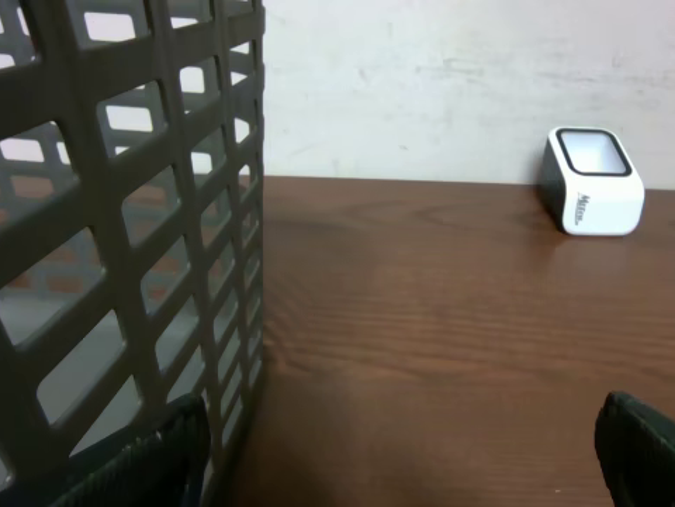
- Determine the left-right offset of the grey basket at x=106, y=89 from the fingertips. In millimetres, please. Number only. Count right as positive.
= -63
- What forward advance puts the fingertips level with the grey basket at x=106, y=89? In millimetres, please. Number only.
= 32
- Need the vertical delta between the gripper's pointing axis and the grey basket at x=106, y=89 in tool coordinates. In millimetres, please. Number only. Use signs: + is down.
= -61
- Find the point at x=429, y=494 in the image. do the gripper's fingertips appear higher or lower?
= higher
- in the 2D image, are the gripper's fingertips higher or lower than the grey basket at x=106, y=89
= lower
